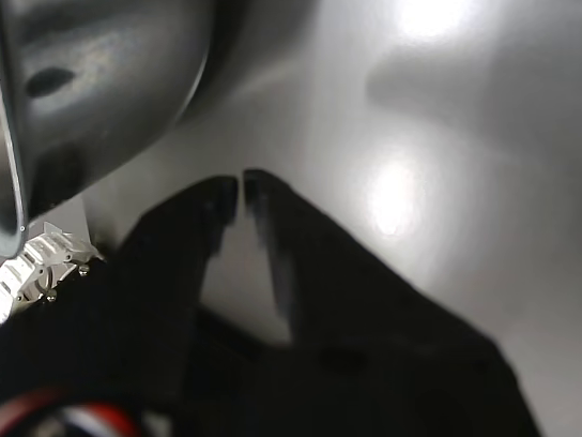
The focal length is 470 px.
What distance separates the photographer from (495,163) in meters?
0.138

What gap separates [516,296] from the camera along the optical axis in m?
0.156

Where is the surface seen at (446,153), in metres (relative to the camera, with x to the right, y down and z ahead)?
(0.053, -0.022, 0.148)

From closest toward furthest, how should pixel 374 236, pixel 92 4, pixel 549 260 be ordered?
pixel 92 4, pixel 549 260, pixel 374 236

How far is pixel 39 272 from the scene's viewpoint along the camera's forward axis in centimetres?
27.6

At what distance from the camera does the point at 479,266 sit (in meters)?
0.161

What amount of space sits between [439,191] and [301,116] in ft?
0.196

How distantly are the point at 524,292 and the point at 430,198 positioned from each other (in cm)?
5.2

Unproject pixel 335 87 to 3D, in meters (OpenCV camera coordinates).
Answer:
(0.016, -0.047, 0.160)

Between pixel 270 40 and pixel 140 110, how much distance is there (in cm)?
5.6

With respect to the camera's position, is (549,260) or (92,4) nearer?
(92,4)

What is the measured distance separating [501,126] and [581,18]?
47 millimetres

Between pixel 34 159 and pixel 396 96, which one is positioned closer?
pixel 34 159

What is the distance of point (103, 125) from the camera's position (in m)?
0.133

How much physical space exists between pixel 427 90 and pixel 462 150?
0.023 meters

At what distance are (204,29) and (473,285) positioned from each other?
139 mm

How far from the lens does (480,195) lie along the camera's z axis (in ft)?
0.483

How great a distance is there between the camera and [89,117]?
0.123 m

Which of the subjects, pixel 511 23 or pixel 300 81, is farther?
pixel 300 81

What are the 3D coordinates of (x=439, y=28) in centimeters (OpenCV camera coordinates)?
(4.6, -5.9, 12.7)

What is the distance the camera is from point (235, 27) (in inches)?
6.68

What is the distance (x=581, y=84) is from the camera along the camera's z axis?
0.107 m

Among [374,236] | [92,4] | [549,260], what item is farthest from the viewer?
[374,236]
